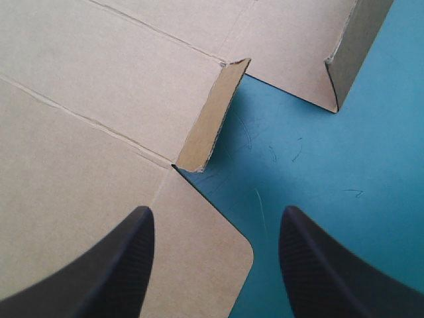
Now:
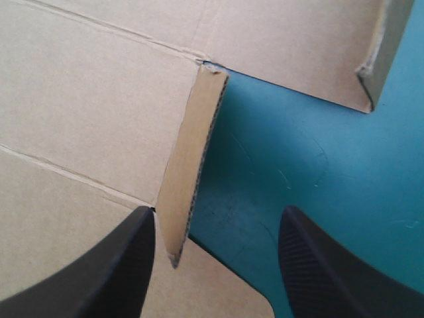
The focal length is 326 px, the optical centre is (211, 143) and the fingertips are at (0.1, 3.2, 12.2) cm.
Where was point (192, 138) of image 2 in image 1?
[214, 110]
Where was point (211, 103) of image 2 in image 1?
[232, 84]
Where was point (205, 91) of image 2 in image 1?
[228, 77]
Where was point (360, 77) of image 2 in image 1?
[326, 64]
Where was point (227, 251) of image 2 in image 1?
[224, 203]
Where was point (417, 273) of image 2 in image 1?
[359, 232]
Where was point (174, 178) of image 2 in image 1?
[196, 136]
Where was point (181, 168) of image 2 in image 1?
[203, 129]
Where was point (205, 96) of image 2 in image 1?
[227, 81]
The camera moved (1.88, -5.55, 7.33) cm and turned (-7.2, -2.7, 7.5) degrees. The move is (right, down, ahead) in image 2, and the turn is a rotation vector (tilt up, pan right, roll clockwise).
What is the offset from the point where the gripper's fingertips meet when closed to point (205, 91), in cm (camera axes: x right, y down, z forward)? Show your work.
Match in image 1: (228, 77)
Lens distortion: small
With the camera's turn undone = (228, 77) rotated by (7.2, 2.7, -7.5) degrees = (232, 30)
Shift in y = 30 − 91 = -61 px
Pixels from centre = 30 − 143 = -113 px
Depth = (focal length × move down − pixels from centre × move ahead) / shift = (326 × (-5.55) − (-113) × 7.33) / (-61) = (-1809.3 − (-828.29)) / (-61) = -981.01 / (-61) = 16.1 cm
Right of the camera = (x − centre x) × depth / focal length = (205 − 211) × 16.1 / 326 = -0.3 cm
Down from the camera = (y − centre y) × depth / focal length = (91 − 143) × 16.1 / 326 = -2.6 cm
From the fingertips = (right, down, depth) − fingertips = (-0.3, -2.6, 16.1) − (0.1, 3.2, 12.2) = (-0.4, -5.8, 3.9) cm
Between the fingers? no
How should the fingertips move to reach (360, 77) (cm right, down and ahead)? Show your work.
Match in image 1: (326, 64)
Lens distortion: small
With the camera's turn undone = (326, 64) rotated by (7.2, 2.7, -7.5) degrees = (334, 1)
Shift in y = 1 − 77 = -76 px
Pixels from centre = 1 − 143 = -142 px
Depth = (focal length × move down − pixels from centre × move ahead) / shift = (326 × (-5.55) − (-142) × 7.33) / (-76) = (-1809.3 − (-1040.86)) / (-76) = -768.44 / (-76) = 10.1 cm
Right of the camera = (x − centre x) × depth / focal length = (360 − 211) × 10.1 / 326 = 4.6 cm
Down from the camera = (y − centre y) × depth / focal length = (77 − 143) × 10.1 / 326 = -2.0 cm
From the fingertips = (right, down, depth) − fingertips = (4.6, -2.0, 10.1) − (0.1, 3.2, 12.2) = (4.5, -5.2, -2.1) cm
Between the fingers? no
